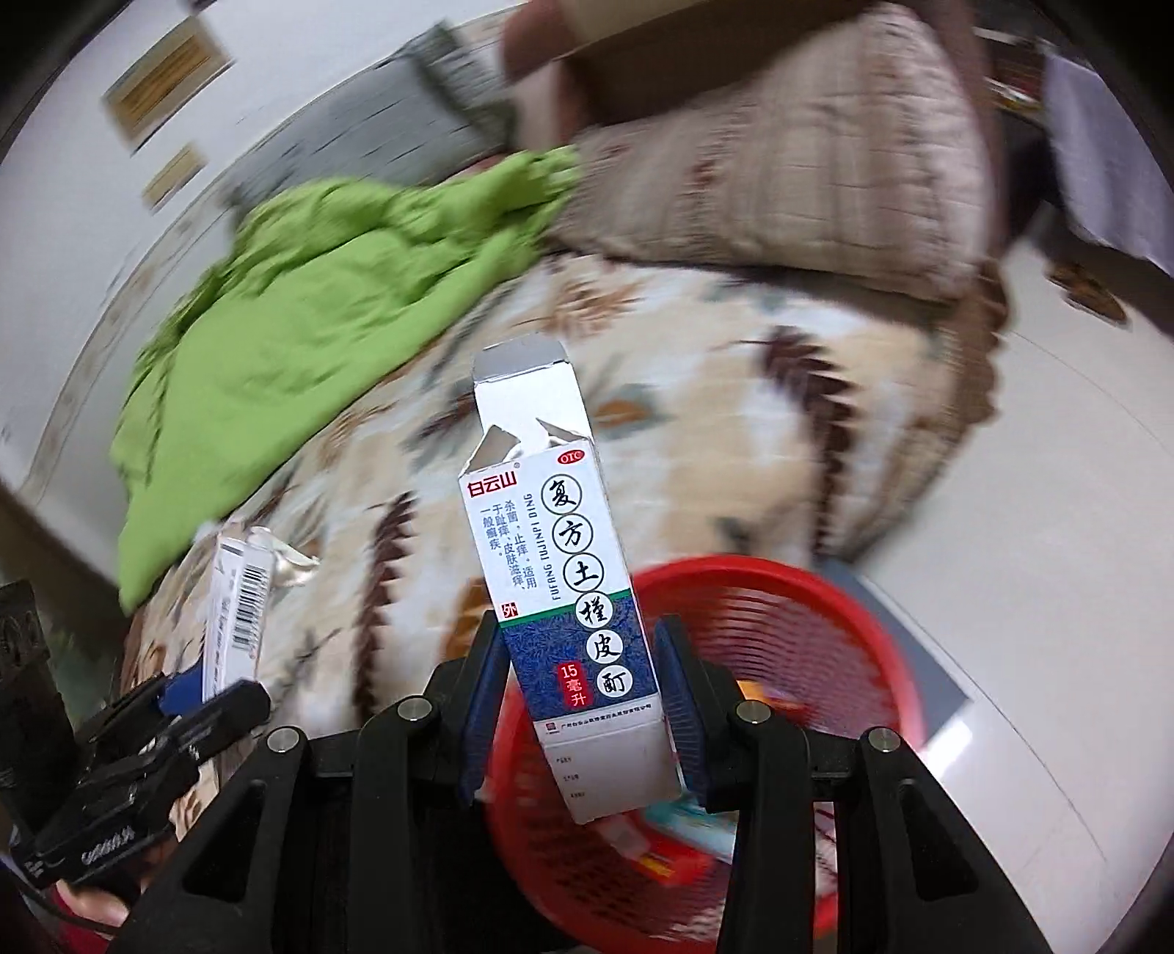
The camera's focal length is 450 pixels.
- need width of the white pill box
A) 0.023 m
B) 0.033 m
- B)
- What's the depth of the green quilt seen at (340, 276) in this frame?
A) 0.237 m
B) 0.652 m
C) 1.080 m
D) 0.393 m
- B)
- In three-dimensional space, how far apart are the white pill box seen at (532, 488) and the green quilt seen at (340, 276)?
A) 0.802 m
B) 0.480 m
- A)
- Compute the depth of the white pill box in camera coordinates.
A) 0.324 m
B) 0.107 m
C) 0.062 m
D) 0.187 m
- B)
